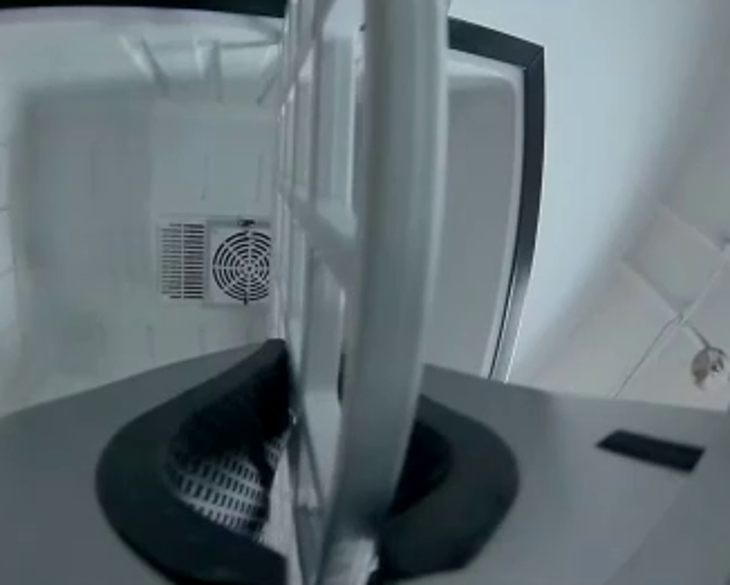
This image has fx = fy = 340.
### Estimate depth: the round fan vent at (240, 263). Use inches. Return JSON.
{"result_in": 14}

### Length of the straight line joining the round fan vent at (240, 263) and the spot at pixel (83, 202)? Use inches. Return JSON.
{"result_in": 7}

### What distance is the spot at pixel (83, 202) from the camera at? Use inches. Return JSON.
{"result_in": 10}

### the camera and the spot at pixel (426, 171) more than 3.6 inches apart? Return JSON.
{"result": false}

